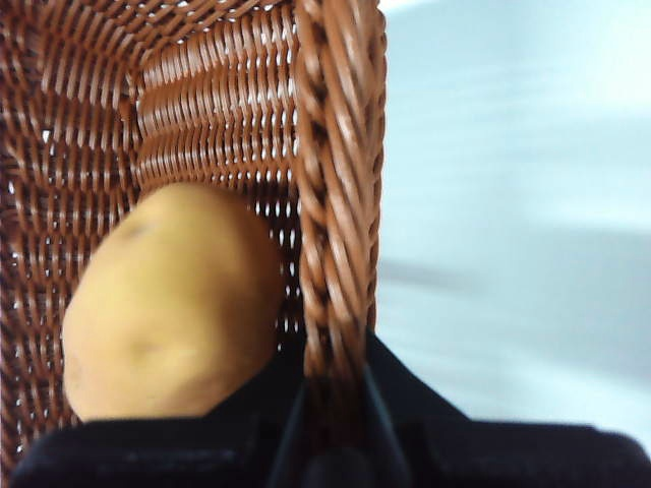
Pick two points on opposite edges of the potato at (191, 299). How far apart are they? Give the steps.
Physical size ≈ 6.5 cm
Opposite edges: (69, 304), (280, 296)
Size in the image = sqrt((280 - 69)^2 + (304 - 296)^2) = 211 px
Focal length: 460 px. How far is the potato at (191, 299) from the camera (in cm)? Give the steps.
Distance from the camera = focal length * physical size / size in the image = 460 * 6.5 / 211 = 14.2 cm
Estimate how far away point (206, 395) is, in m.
0.13
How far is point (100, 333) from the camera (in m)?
0.13
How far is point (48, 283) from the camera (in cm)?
20.9
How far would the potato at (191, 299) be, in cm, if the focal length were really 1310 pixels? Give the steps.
Distance from the camera = focal length * physical size / size in the image = 1310 * 6.5 / 211 = 40.4 cm
